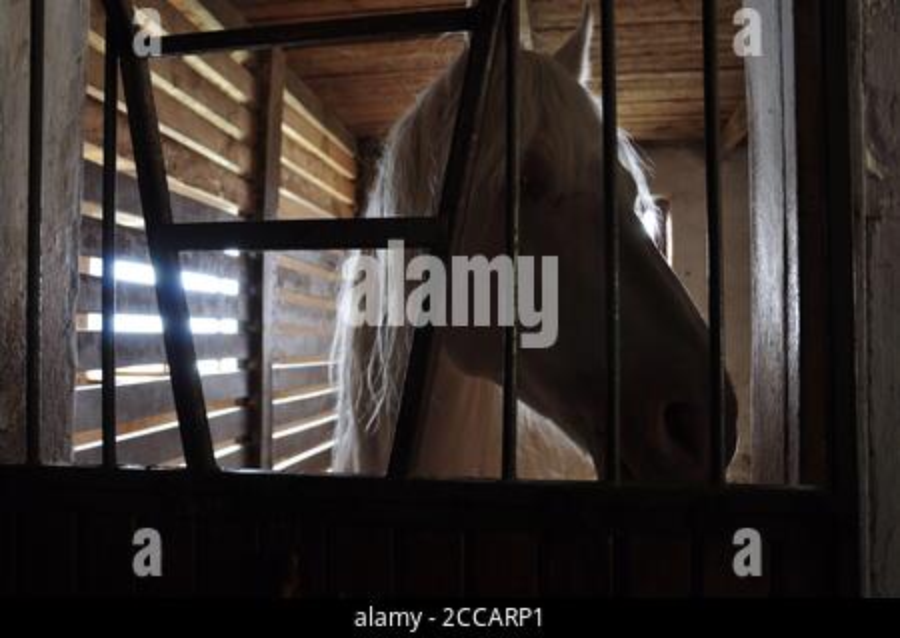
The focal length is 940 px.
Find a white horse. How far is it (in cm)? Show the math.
Position in the image: (583, 301)
Edges: (503, 61), (555, 477)
Size in the image = √((555 - 503)² + (477 - 61)²) = 419 px
Actual size ≈ 62.2 cm
Depth = focal length · actual size / size in the image = 940 · 62.2 / 419 = 139.5 cm
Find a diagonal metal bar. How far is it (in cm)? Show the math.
Position in the image: (321, 33)
Edges: (161, 49), (477, 17)
Size in the image = √((477 - 161)² + (49 - 17)²) = 318 px
Actual size ≈ 36.2 cm
Depth = focal length · actual size / size in the image = 940 · 36.2 / 318 = 107.0 cm
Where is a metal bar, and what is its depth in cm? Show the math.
Position in the image: (111, 257)
Edges: (107, 21), (107, 465)
Size in the image = 465 - 21 = 444 px
Actual size ≈ 52.7 cm
Depth = focal length · actual size / size in the image = 940 · 52.7 / 444 = 111.6 cm
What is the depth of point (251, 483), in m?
1.037
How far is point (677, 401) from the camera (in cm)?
119.8
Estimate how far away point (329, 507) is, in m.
1.020
